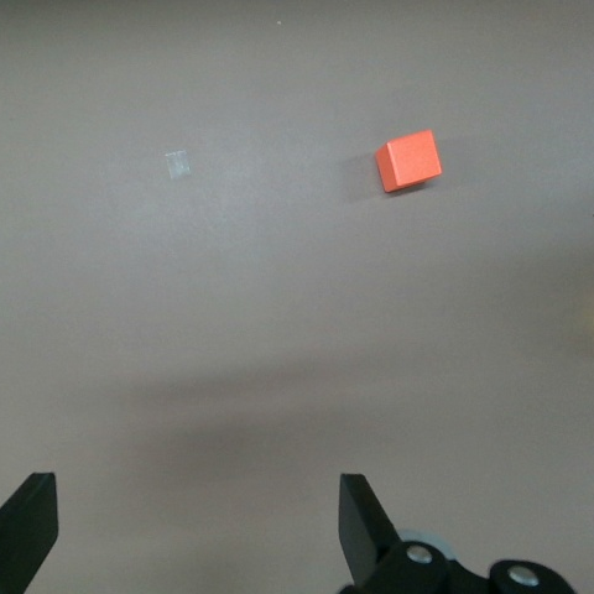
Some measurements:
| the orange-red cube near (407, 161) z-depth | 50.9 cm. |
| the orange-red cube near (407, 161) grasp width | 6.6 cm. |
